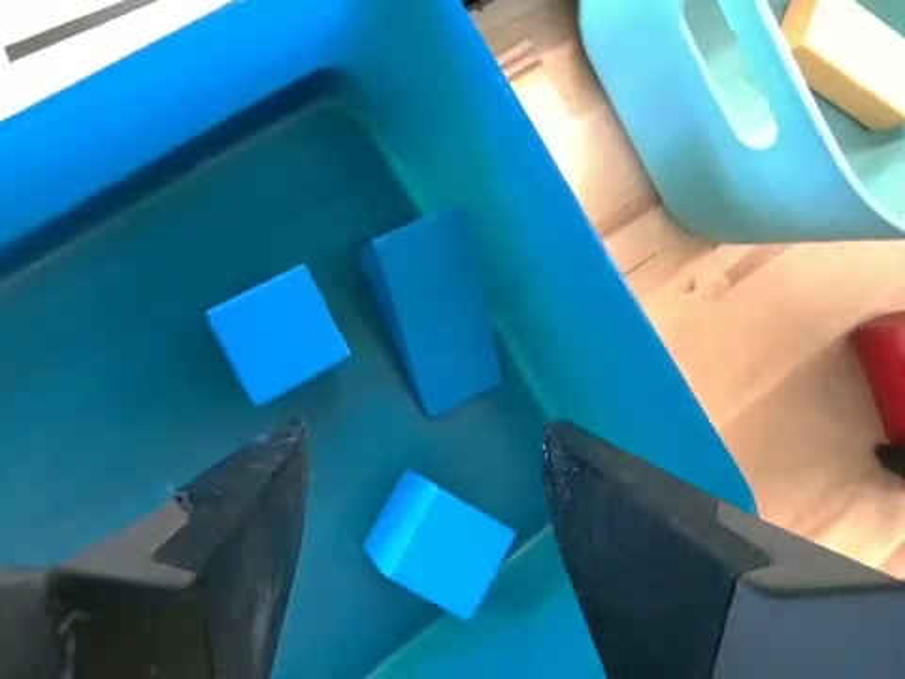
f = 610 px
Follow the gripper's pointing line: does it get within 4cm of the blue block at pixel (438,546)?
no
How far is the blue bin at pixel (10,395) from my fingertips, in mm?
137mm
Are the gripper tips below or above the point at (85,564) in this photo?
above
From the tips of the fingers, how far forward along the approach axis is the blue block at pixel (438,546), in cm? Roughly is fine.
5cm
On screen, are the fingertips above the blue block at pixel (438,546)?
yes
